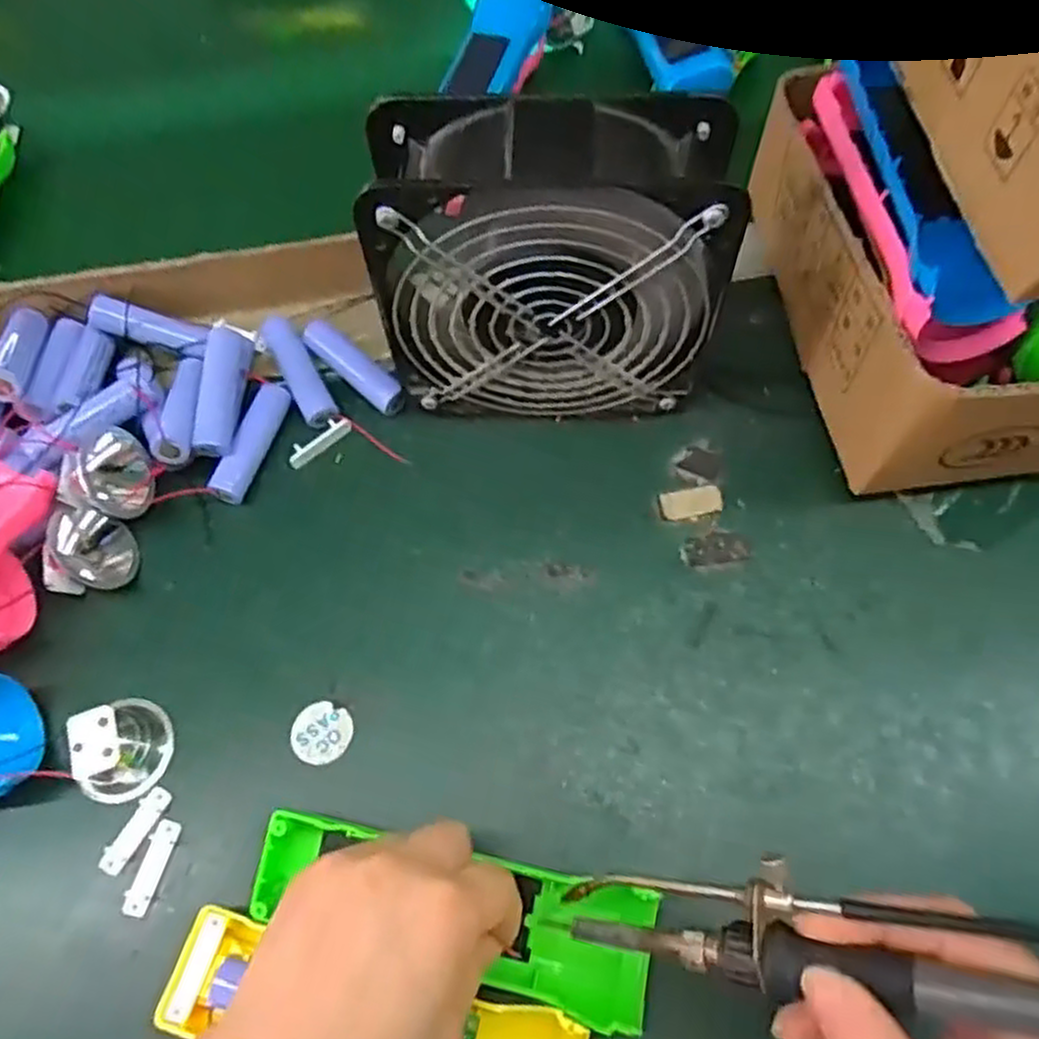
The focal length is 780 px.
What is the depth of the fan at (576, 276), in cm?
35.4
